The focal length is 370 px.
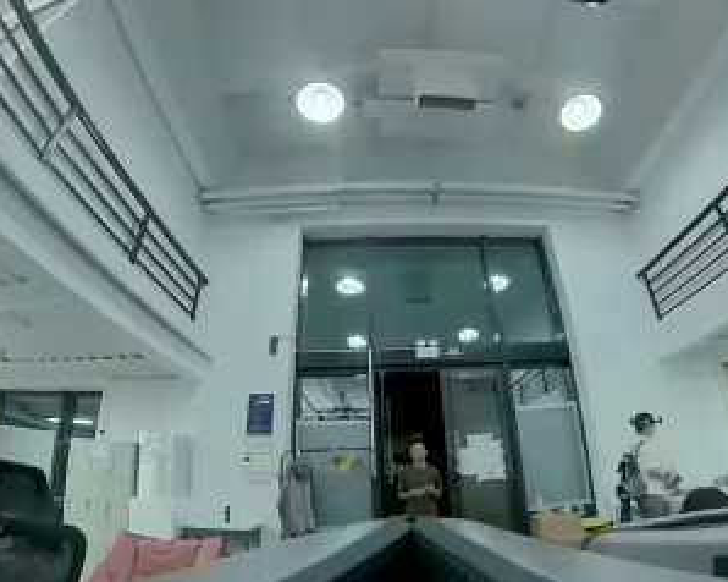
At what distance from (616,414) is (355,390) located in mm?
3248

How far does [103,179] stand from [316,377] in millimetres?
3038

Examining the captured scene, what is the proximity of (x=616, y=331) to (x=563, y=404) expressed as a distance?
125.8 centimetres

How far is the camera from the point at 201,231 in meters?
4.929

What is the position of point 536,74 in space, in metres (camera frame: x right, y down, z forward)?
(2.150, -2.886, 4.214)

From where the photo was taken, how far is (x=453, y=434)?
13.100 ft

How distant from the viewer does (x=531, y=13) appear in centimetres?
358.8

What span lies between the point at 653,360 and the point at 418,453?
133.38 inches

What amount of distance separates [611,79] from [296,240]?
15.790ft

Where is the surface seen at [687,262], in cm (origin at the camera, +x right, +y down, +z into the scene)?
(402.9, -48.5, 364.9)

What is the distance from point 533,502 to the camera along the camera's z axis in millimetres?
3523

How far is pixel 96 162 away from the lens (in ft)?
8.919

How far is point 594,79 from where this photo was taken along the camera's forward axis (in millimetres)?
4093

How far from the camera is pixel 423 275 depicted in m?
5.123

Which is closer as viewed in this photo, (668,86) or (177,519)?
(177,519)

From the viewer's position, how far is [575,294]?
4483mm

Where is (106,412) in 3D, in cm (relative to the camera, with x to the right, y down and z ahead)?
(-322.9, 139.5, 396.2)

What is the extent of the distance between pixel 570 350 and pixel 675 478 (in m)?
2.237

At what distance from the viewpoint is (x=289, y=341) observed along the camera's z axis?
14.244 ft

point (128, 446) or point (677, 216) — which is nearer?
point (128, 446)

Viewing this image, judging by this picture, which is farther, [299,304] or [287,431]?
[299,304]
